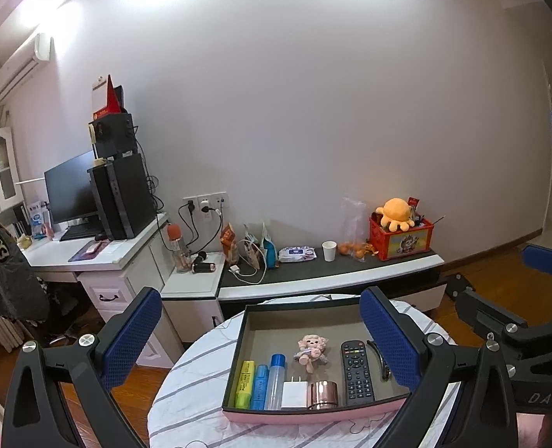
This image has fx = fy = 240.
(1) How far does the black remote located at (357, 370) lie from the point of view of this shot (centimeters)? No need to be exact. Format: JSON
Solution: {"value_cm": 33}
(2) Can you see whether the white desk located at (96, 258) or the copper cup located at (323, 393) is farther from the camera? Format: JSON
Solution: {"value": "white desk"}
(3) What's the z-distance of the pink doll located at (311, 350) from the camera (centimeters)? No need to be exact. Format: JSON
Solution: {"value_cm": 35}
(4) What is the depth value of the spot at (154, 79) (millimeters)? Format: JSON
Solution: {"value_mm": 988}
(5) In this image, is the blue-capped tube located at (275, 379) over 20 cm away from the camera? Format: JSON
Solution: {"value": true}
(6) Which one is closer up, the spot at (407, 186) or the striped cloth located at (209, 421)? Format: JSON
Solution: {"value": "striped cloth located at (209, 421)"}
